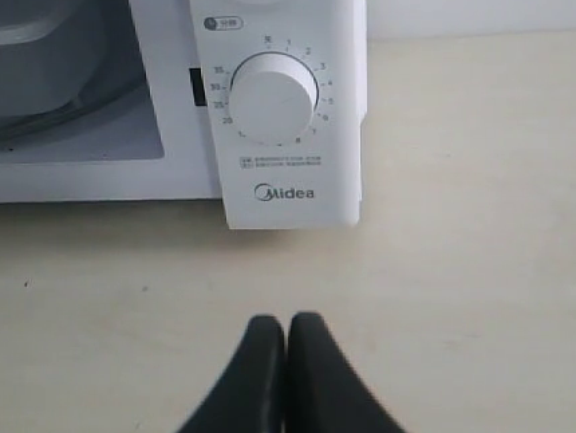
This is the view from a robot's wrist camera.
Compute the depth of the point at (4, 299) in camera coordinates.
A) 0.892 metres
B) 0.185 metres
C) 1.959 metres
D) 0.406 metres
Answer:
D
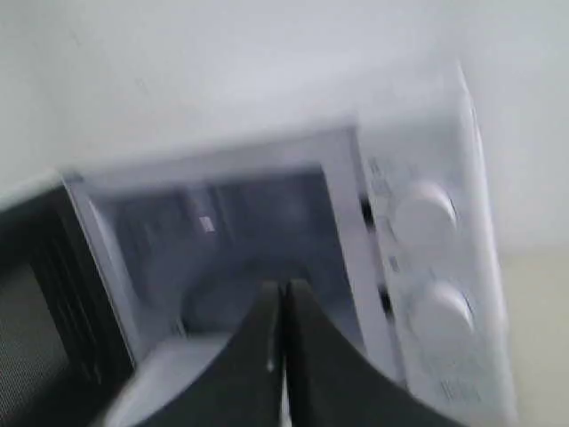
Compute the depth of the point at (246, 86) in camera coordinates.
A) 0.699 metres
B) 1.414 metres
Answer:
A
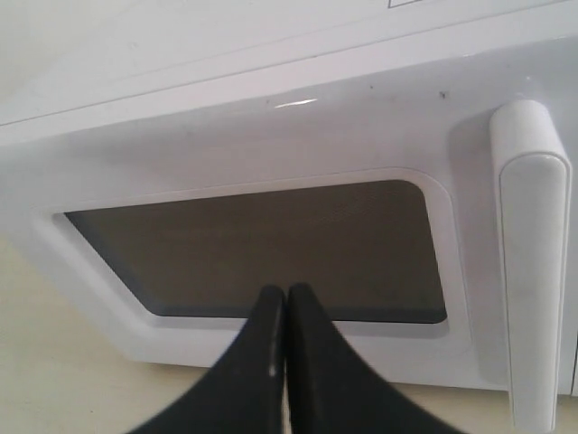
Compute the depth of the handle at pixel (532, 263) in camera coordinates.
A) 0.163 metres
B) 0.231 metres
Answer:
A
